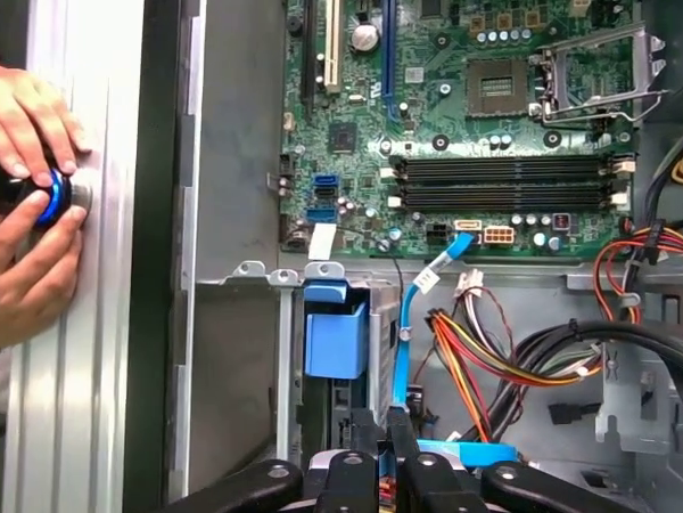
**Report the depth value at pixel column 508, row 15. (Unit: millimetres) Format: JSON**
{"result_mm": 303}

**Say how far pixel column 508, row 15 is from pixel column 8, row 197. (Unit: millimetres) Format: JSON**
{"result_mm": 406}

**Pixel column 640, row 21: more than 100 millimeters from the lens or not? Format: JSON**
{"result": true}

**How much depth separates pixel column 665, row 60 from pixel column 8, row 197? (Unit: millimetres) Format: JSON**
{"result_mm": 105}

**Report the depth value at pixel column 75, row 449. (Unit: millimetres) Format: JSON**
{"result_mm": 398}

